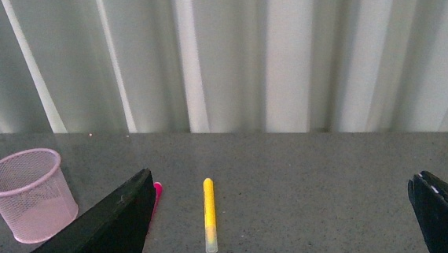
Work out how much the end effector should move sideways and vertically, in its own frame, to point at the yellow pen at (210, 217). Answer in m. 0.068 meters to the left and 0.286 meters down
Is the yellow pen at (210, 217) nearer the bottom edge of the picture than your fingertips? yes
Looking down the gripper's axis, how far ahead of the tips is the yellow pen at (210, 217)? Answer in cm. around 23.1 centimeters
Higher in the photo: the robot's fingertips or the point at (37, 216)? the robot's fingertips
